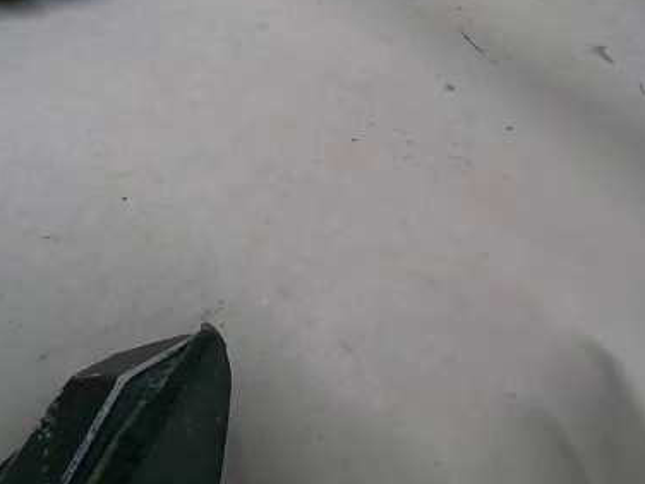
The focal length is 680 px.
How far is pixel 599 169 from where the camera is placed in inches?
5.91

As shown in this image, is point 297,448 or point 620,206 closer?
point 297,448

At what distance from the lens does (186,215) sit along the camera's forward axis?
5.02 inches

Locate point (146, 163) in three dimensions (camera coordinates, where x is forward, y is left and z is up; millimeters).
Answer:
(135, 33, 15)

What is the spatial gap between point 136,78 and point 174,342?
8.2cm

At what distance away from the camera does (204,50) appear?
161 millimetres

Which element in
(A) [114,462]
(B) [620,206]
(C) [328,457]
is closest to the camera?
(A) [114,462]

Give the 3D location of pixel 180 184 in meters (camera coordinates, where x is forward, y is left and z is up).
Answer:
(0.132, 0.026, 0.011)

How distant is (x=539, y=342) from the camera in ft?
0.382

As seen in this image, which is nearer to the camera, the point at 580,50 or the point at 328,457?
the point at 328,457

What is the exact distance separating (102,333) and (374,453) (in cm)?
4.7

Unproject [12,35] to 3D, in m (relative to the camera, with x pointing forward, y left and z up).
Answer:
(0.157, 0.067, 0.045)

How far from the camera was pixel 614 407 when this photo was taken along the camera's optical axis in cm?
10.8

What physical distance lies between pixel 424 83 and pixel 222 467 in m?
0.105

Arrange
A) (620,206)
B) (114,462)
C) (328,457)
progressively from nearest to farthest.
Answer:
(114,462)
(328,457)
(620,206)

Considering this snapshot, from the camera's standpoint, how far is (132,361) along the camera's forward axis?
81 millimetres

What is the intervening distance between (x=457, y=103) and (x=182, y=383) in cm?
10.6

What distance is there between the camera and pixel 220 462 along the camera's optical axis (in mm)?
95

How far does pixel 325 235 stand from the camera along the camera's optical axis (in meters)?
0.128

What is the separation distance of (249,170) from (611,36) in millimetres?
114

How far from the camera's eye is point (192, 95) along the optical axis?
0.492 ft

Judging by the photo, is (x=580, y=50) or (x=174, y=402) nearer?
(x=174, y=402)

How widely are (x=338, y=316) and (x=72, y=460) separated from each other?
6.0cm
